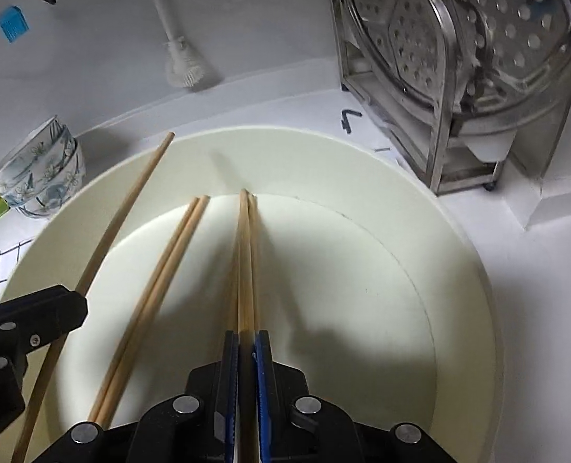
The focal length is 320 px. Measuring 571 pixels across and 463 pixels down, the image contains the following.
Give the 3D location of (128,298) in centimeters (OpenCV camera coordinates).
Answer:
(-11.2, 4.6, 20.7)

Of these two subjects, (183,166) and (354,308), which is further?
(183,166)

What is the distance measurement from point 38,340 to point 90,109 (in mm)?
368

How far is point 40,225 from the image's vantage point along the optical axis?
0.330 metres

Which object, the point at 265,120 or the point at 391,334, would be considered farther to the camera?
the point at 265,120

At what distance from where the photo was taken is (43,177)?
26.7 centimetres

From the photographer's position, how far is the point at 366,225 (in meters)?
0.209

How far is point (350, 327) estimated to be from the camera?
173mm

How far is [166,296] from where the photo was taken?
202 mm

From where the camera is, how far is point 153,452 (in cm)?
5.2

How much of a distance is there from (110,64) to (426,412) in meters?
0.455

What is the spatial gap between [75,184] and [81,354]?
8.62 inches

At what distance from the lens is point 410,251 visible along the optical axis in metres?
0.179

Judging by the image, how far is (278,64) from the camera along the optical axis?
36.9cm

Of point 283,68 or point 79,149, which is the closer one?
point 79,149

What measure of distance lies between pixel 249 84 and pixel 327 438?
1.301 feet

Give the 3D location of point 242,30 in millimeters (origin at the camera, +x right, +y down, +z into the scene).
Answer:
(-43, -243, 327)

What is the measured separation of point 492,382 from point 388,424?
64 mm

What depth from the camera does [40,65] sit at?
281 mm

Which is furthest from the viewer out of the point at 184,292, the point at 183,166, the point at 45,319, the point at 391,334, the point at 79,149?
the point at 79,149

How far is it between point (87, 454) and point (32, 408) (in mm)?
101

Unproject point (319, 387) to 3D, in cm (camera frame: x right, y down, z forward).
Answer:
(2.0, 8.1, 15.4)

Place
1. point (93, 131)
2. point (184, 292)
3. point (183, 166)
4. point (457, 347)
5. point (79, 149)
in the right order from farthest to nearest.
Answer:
point (93, 131) → point (79, 149) → point (183, 166) → point (184, 292) → point (457, 347)
